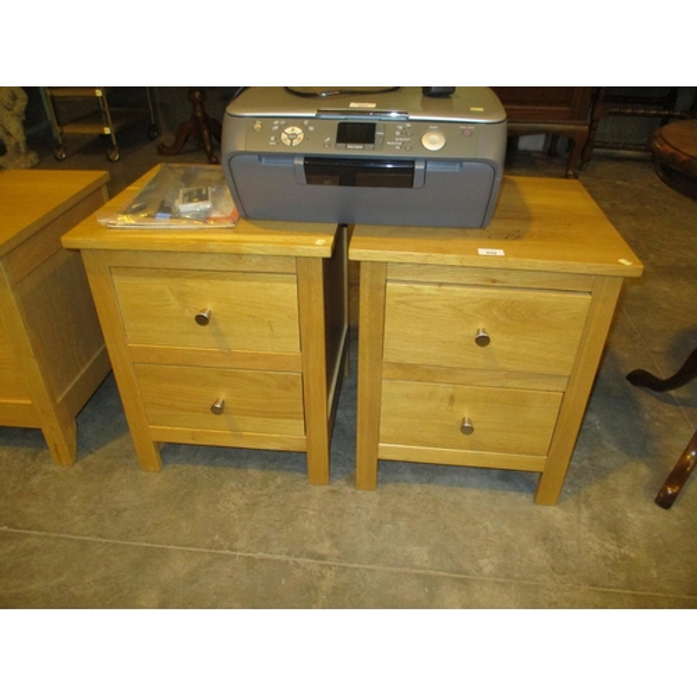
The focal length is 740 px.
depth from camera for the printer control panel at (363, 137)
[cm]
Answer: 108.1
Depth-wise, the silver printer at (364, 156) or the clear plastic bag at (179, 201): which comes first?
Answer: silver printer
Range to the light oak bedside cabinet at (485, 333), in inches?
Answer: 46.6
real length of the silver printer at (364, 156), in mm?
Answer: 421
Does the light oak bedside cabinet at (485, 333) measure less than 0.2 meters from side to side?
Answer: no
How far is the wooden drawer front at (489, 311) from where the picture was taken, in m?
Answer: 1.172
